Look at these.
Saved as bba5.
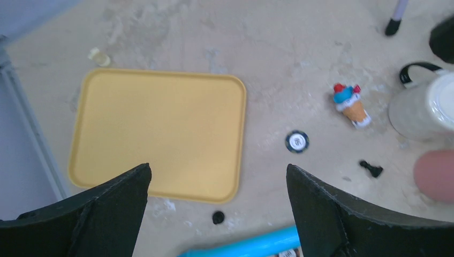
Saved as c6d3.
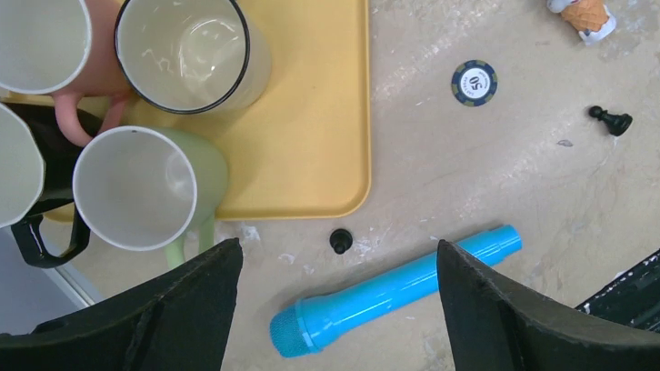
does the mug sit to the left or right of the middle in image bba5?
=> Right
